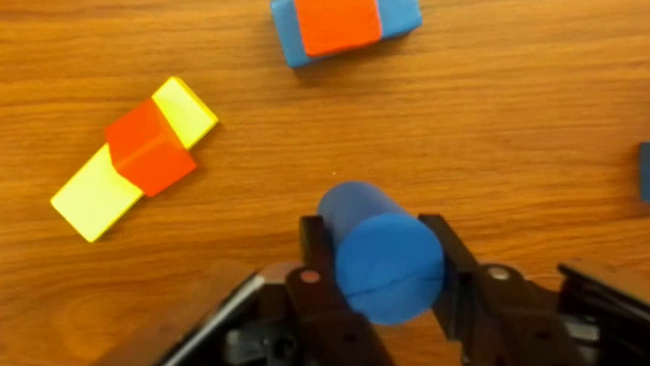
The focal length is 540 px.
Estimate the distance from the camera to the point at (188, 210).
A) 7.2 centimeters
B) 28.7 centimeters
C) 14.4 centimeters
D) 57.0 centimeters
B) 28.7 centimeters

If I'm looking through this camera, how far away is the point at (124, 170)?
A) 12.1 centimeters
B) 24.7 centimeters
B) 24.7 centimeters

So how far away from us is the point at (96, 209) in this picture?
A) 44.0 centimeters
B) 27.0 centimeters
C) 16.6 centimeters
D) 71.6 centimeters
B) 27.0 centimeters

